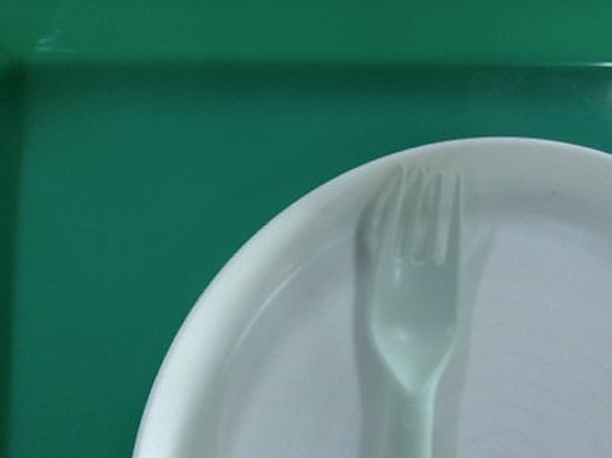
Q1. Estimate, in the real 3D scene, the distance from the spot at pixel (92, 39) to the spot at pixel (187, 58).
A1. 25 mm

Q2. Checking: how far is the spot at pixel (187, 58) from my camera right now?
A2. 192 mm

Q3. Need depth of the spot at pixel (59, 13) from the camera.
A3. 178 mm

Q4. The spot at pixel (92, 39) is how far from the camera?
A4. 186 mm

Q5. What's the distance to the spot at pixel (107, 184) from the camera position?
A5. 189 mm

